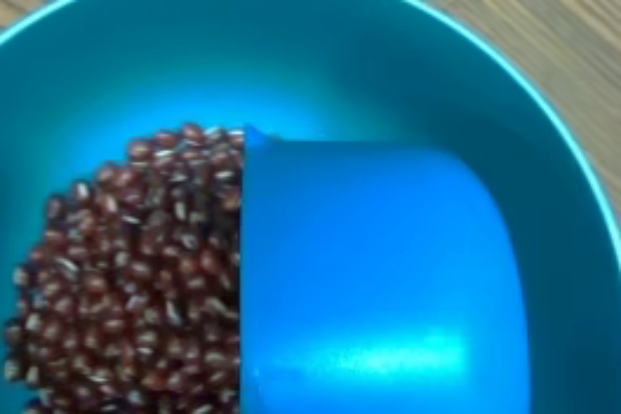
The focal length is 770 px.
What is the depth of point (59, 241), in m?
0.208
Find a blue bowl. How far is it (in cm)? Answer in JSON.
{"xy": [285, 45], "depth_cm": 18.9}
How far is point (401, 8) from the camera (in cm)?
16.7
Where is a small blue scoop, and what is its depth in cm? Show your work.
Position in the image: (384, 344)
Opposite edges: (243, 346), (525, 346)
Apparent size = 525 - 243 = 282 px
Physical size ≈ 4.4 cm
Distance = focal length * physical size / apparent size = 770 * 4.4 / 282 = 12.0 cm
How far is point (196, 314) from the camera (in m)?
0.201
